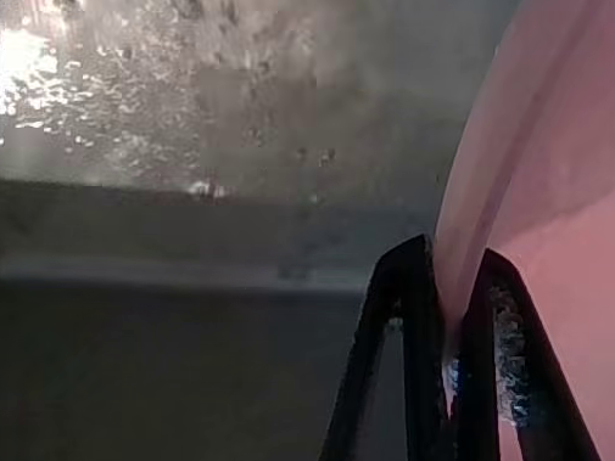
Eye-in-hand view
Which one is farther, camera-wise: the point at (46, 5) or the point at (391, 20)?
The point at (391, 20)

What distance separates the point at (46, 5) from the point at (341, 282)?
Approximately 21.2 centimeters

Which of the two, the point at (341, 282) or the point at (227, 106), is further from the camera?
The point at (341, 282)

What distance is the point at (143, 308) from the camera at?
Approximately 40.2 centimeters

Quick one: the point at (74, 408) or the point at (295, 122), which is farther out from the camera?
The point at (295, 122)

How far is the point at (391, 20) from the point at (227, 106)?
Approximately 9.4 centimeters

